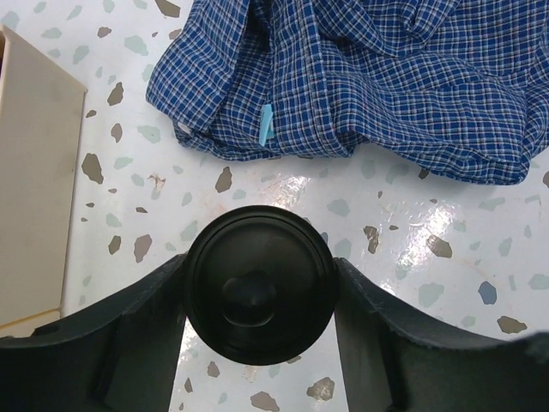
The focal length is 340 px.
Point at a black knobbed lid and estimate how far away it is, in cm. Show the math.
Pixel: (262, 287)
Edges: (258, 365), (263, 206)
Size in the image = √((263 − 258)² + (365 − 206)²) = 159 px
Physical size ≈ 5.9 cm
Distance = focal length × physical size / size in the image = 340 × 5.9 / 159 = 12.6 cm
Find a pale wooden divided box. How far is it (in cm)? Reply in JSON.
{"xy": [40, 98], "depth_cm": 20.9}
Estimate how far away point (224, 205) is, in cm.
24.3
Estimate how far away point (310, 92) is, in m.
0.181
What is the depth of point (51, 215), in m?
0.223
